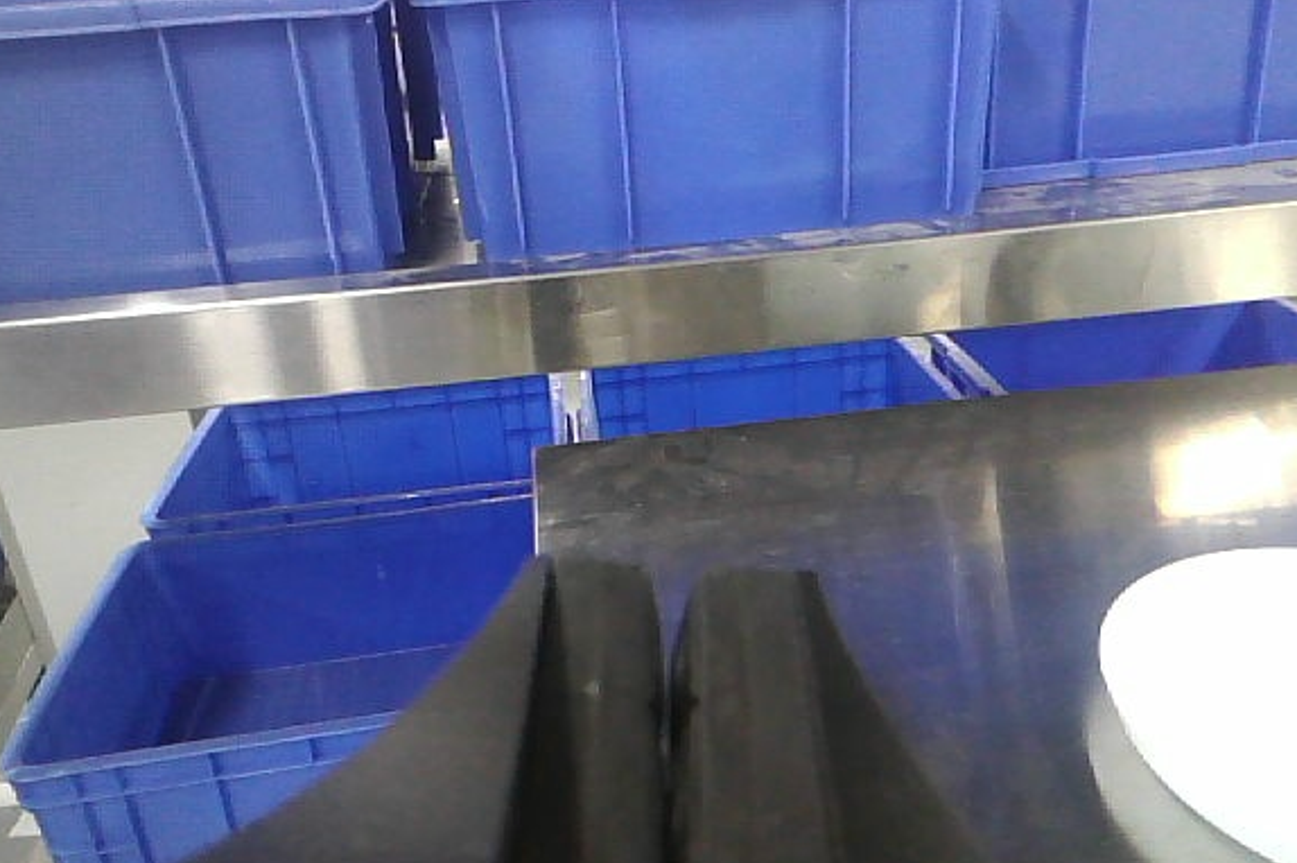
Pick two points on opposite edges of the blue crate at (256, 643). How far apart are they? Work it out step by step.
Real span ≈ 50.0 cm
Opposite edges: (19, 795), (477, 504)
Apparent span = √((477 − 19)² + (795 − 504)²) = 543 px
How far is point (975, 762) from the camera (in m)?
0.398
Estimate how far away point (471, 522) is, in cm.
121.0
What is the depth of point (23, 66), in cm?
59.6
